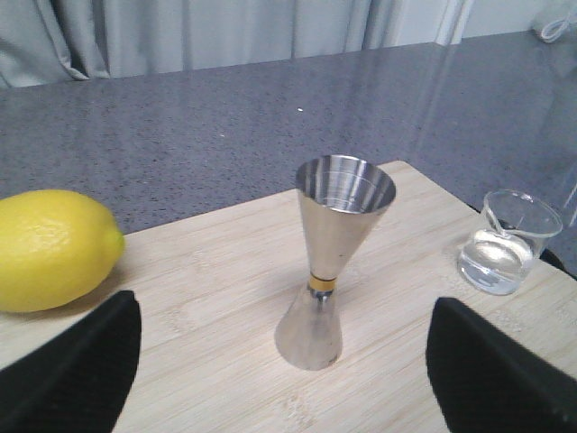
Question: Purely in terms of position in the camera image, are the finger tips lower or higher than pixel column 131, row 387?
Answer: higher

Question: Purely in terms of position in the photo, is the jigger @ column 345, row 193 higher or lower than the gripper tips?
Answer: higher

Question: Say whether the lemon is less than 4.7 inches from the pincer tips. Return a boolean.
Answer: false

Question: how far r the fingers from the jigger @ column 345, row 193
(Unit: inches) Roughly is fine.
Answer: 5

